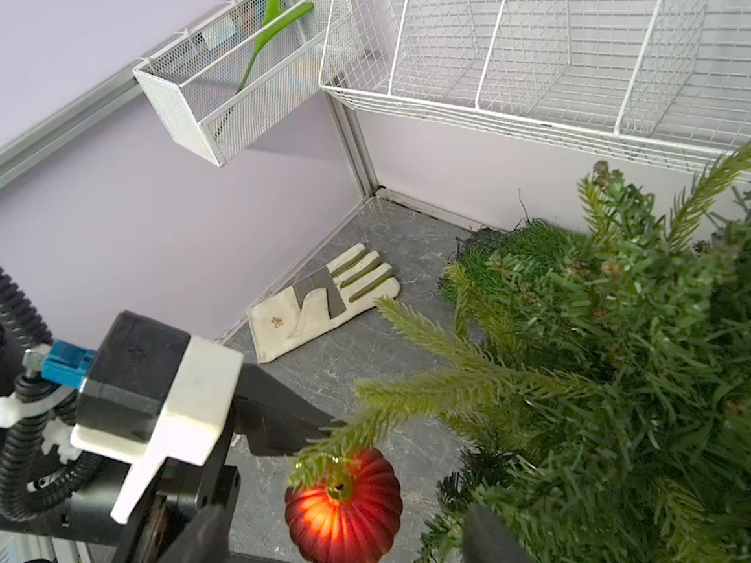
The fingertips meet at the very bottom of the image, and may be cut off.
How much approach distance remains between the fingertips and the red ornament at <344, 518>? 58 millimeters
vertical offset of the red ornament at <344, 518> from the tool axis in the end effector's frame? down 71 millimeters
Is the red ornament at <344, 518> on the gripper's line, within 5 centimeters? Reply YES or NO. NO
